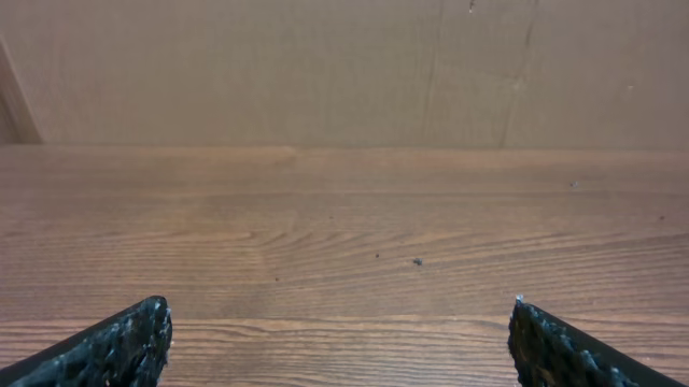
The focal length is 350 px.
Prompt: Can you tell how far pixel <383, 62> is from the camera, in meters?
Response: Approximately 0.563 m.

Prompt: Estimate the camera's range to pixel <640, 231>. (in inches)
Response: Approximately 16.4 in.

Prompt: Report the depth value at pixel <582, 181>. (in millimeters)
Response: Approximately 526 mm.

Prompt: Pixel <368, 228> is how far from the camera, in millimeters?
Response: Approximately 414 mm.

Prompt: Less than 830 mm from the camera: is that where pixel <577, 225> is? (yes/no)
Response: Yes.

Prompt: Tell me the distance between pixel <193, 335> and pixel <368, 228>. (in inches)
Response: Approximately 8.4 in.

